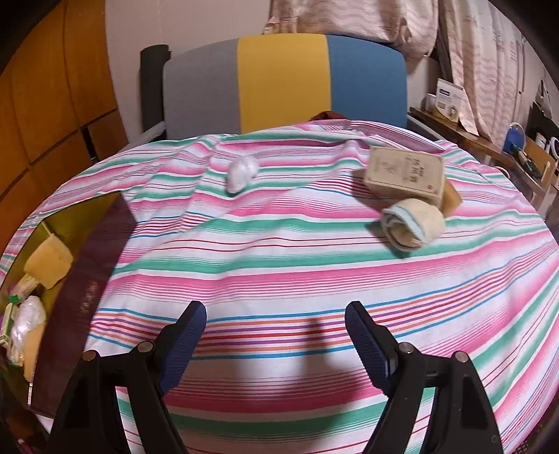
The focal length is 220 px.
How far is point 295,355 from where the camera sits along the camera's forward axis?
131 mm

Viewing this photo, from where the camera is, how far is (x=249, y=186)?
0.280 metres

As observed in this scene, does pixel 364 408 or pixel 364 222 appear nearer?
pixel 364 408

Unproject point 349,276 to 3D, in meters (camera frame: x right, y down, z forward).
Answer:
(0.065, 0.028, 0.176)

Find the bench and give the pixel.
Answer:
[314, 244]

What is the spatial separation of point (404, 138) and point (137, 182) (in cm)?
60.7

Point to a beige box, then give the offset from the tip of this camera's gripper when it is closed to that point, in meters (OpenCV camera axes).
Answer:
(405, 173), offset (0.145, -0.115, 0.067)

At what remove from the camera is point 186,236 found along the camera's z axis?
20.0cm

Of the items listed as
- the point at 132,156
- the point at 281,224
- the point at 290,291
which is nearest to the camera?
the point at 290,291

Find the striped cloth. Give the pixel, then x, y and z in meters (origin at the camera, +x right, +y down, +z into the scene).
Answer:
(280, 265), at (0.005, 0.019, 0.183)

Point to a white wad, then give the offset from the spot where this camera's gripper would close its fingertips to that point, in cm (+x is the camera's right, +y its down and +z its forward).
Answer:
(241,173), offset (-4.3, -12.7, 13.5)

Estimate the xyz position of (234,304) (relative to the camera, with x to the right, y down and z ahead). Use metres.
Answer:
(-0.031, 0.047, 0.161)

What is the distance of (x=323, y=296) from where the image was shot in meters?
0.163

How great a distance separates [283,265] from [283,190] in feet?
0.403

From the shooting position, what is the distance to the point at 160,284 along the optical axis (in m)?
0.168

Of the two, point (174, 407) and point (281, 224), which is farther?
point (281, 224)

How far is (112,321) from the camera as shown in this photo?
14.1 cm

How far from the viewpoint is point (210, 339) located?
0.141 metres

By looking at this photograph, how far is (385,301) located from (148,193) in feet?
1.087

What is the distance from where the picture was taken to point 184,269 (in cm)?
18.0

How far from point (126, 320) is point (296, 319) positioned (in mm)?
140
